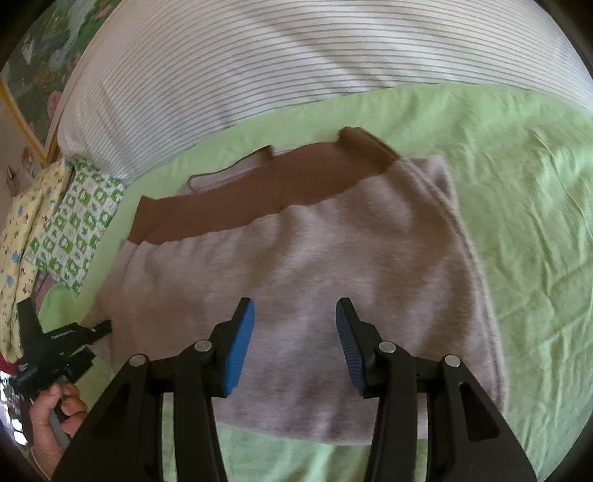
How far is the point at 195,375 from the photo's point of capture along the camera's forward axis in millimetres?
60

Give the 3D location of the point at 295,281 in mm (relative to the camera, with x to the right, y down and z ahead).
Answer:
(1, 27, 161)

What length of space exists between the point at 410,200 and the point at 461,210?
5.7 centimetres

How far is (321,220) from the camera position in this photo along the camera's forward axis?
0.632 feet

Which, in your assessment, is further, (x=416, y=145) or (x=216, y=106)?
(x=216, y=106)

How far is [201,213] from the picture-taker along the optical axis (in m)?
0.262

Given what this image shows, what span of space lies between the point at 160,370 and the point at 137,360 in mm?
10

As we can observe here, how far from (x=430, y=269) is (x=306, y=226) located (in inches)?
4.13

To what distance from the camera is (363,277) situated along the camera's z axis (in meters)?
0.150

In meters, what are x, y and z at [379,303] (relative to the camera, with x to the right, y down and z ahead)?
(0.055, 0.038, 0.136)

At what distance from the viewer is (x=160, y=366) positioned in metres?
0.067

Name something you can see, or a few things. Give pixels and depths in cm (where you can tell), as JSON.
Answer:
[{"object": "striped white cover", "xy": [297, 59], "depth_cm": 24.1}, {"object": "green sheet", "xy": [519, 185]}, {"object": "beige garment", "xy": [297, 282], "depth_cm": 16.0}]

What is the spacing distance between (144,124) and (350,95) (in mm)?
381

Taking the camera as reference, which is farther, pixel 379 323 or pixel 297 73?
pixel 297 73

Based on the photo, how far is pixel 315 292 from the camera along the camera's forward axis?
153 mm

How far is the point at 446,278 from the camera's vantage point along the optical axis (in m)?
0.125

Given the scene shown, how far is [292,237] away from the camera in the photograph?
7.31 inches

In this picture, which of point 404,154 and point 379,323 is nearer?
point 379,323
